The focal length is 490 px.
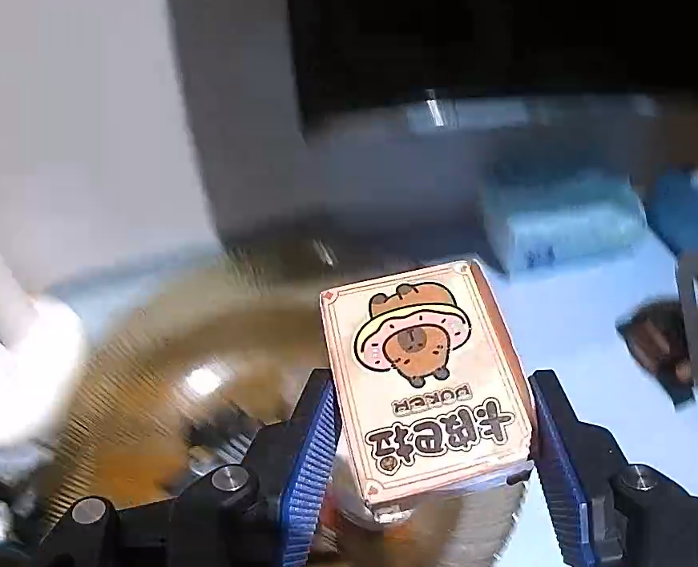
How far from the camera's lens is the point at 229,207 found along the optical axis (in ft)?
1.353

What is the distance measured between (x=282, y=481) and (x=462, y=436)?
0.039 m

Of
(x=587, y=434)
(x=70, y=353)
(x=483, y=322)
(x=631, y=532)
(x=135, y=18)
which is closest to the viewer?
(x=631, y=532)

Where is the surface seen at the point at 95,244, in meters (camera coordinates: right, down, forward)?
(-0.235, -0.032, 0.413)

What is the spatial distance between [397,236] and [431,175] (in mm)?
66

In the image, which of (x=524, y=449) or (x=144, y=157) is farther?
(x=144, y=157)

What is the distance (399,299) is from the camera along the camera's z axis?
0.122m

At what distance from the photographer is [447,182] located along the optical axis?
427 millimetres

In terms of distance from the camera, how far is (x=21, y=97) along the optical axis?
30.9 centimetres

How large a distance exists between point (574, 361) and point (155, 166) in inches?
14.09

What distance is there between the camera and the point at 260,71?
33.7 centimetres

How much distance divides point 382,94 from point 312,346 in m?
0.180

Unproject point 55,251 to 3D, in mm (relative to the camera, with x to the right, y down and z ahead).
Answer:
(-281, -25, 410)

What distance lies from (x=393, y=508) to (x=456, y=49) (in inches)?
9.05

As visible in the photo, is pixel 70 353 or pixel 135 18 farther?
pixel 70 353

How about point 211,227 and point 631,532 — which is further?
point 211,227

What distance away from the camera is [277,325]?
35.2 centimetres

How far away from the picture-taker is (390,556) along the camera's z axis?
24.3 centimetres

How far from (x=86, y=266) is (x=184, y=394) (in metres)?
0.189

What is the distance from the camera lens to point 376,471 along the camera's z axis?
0.097 meters

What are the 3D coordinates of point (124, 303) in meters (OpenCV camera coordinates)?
(-0.206, 0.020, 0.419)

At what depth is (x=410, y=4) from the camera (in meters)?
0.222

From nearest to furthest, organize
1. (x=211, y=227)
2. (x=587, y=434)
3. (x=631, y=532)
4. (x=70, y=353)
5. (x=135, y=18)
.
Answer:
(x=631, y=532) < (x=587, y=434) < (x=135, y=18) < (x=70, y=353) < (x=211, y=227)
